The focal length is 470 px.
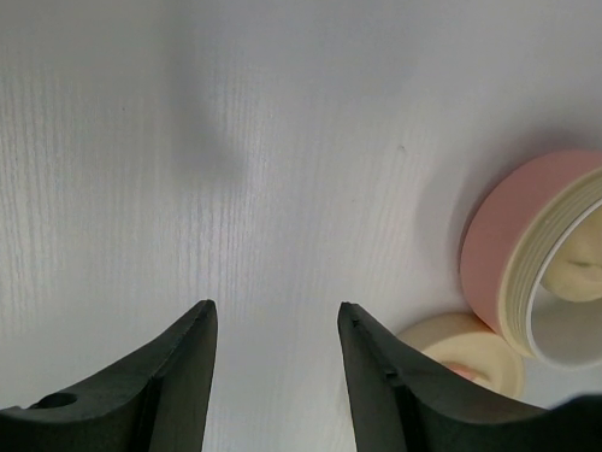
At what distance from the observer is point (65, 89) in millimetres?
179

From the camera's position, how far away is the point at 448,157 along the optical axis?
24.5 cm

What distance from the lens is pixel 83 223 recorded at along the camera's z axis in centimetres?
19.8

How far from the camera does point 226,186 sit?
21.3cm

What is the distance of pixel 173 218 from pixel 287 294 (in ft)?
0.237

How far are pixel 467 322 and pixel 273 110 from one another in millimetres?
172

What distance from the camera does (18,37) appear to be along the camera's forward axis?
0.551ft

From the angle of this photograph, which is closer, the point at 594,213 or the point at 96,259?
the point at 96,259

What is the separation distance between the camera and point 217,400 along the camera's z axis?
0.840 ft

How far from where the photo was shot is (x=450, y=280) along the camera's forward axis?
0.908ft

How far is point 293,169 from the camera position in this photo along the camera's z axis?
22.0 centimetres

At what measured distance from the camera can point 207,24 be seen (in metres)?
0.187

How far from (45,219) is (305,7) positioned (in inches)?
5.46

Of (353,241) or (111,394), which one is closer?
(111,394)

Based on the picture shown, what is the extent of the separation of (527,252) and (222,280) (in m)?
0.148

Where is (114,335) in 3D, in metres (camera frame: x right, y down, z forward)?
(-0.090, 0.053, 0.221)

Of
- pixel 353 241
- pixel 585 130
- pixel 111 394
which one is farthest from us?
pixel 585 130

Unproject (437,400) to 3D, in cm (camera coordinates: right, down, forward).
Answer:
(2.2, 2.8, 7.3)

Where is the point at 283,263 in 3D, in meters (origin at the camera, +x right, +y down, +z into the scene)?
(-0.009, 0.019, 0.237)

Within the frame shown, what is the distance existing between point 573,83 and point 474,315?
0.455ft

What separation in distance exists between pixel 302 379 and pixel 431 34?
192mm

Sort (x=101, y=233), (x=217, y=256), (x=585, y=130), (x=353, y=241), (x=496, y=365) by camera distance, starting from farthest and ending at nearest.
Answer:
(x=496, y=365), (x=585, y=130), (x=353, y=241), (x=217, y=256), (x=101, y=233)

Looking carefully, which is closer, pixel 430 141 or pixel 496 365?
pixel 430 141
